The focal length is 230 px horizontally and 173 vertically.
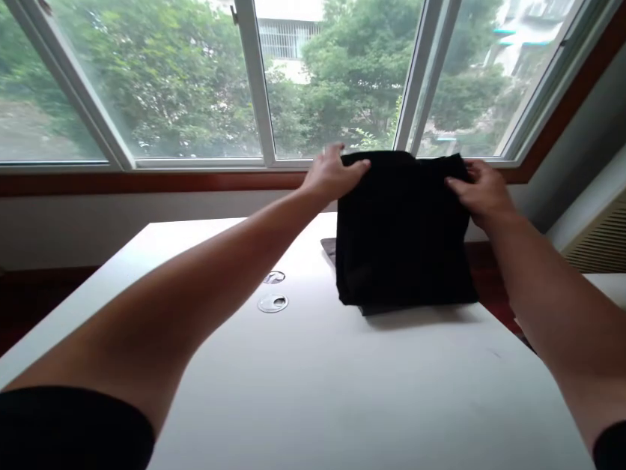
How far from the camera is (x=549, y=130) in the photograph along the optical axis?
127.2 cm

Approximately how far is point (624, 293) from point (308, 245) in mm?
1471

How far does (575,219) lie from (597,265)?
1.321 ft

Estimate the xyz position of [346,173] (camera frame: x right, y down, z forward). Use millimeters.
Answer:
(44, -105, 304)

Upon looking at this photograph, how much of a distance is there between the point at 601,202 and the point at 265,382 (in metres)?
1.954

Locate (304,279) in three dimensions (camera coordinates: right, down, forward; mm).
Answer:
(-20, 152, 595)

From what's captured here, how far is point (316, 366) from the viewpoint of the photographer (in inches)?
14.83

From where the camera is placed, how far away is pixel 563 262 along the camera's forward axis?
0.777ft

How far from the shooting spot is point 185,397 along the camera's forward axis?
386 millimetres

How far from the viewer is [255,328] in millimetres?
458

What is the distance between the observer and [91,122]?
110.4 cm

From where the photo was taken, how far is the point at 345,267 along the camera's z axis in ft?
1.065

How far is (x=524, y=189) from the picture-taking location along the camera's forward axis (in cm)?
147.1

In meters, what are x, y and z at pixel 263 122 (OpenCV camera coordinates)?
(-0.222, -0.687, 1.131)

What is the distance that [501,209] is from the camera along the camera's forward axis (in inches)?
11.41
